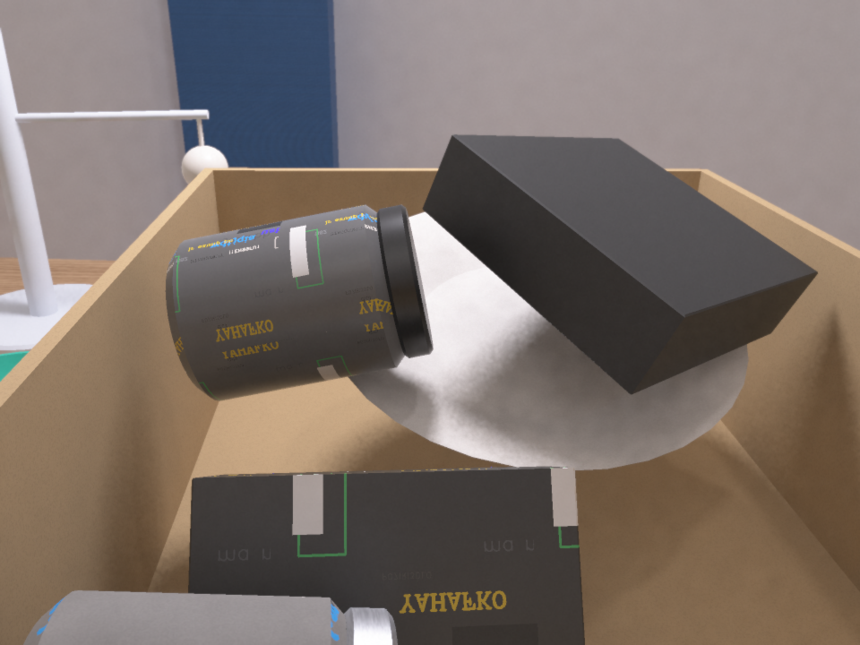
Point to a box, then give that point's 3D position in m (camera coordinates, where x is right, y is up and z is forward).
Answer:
(614, 251), at (0.084, 0.032, 0.336)

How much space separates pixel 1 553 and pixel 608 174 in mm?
344

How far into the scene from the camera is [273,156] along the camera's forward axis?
2235 mm

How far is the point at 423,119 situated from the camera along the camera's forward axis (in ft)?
8.107

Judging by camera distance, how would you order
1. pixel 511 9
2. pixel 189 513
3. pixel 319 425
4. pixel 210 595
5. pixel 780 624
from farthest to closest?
pixel 511 9 → pixel 319 425 → pixel 189 513 → pixel 780 624 → pixel 210 595

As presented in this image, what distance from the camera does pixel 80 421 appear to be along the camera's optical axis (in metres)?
0.307

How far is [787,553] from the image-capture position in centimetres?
42.9

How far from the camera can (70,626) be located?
7.95 inches

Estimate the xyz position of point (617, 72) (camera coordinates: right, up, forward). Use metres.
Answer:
(0.618, 0.824, 2.426)

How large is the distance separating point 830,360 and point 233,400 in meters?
0.415

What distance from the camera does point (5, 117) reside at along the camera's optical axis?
0.617 m

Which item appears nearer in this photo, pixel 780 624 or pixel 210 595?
pixel 210 595

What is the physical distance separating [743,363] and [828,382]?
2.21 inches

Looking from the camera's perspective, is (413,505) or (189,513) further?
(189,513)

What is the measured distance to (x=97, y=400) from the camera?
0.326 metres

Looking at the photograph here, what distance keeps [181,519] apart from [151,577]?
5.0cm

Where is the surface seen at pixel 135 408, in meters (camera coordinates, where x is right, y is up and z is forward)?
(-0.151, -0.044, 0.378)

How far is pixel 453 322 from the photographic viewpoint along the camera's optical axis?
46.6cm
